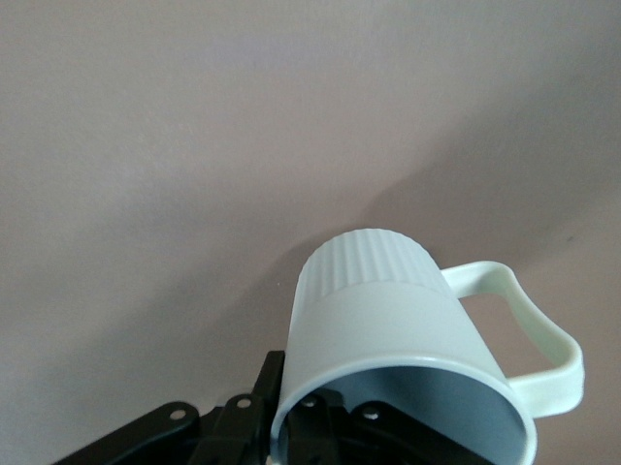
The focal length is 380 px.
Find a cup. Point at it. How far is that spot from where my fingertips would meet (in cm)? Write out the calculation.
Where the fingertips would meet: pixel (288, 370), depth ≈ 16.4 cm
Cup: pixel (382, 331), depth ≈ 12.1 cm
Ahead = object depth − fingertip depth = 12.1 − 16.4 = -4.3 cm
Right of the fingertips ≈ 3.3 cm
Down from the fingertips ≈ -2.8 cm
Distance = √(ahead² + right² + down²) = √((-4.3)² + 3.3² + (-2.8)²) = 6.1 cm
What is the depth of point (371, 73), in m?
0.22
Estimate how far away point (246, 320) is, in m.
0.27
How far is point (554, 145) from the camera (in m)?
0.23
